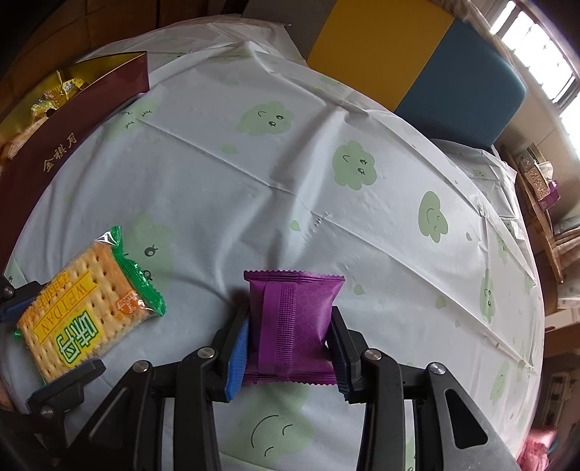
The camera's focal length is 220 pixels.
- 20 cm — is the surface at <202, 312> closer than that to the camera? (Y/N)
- Y
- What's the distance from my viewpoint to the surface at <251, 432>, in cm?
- 9.1 cm
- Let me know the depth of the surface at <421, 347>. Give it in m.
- 0.135 m
